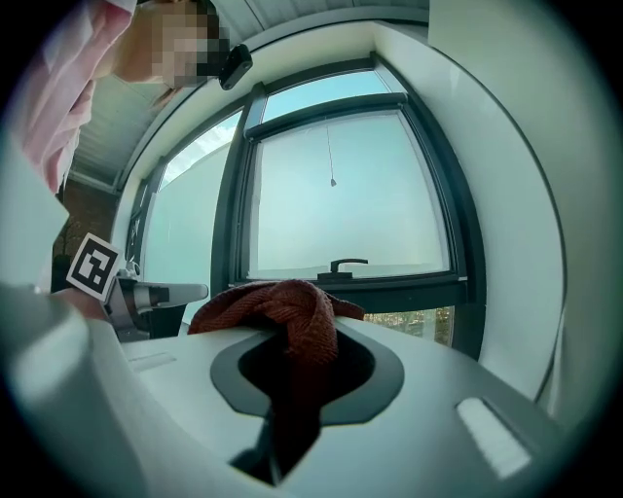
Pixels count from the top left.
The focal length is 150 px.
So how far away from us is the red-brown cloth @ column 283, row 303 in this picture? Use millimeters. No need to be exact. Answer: 78 mm
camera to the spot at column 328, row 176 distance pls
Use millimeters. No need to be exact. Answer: 585 mm
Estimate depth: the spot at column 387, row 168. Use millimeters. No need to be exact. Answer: 514 mm
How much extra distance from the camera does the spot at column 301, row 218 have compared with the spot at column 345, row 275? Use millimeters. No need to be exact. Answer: 133 mm
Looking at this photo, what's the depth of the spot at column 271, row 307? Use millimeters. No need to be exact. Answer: 77 mm
